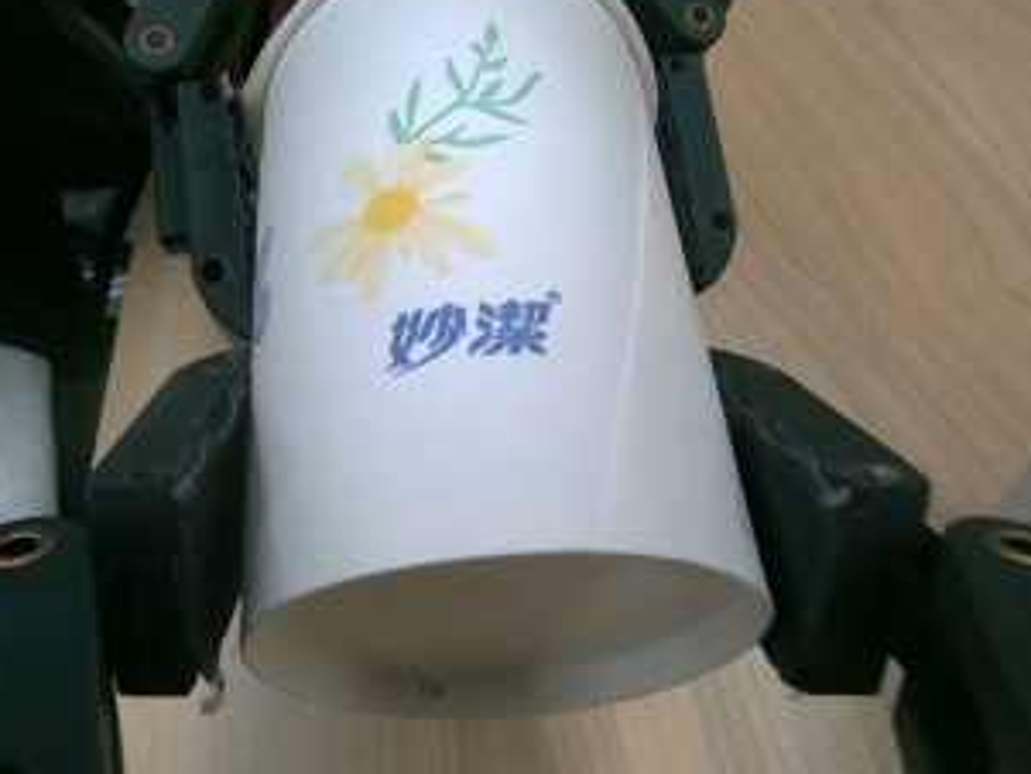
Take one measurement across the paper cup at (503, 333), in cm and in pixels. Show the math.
Physical span ≈ 4.8 cm
Edges: (258, 333), (700, 333)
Apparent span = 700 − 258 = 442 px
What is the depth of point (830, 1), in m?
0.336
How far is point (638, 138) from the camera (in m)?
0.088
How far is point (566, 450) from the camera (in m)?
0.064
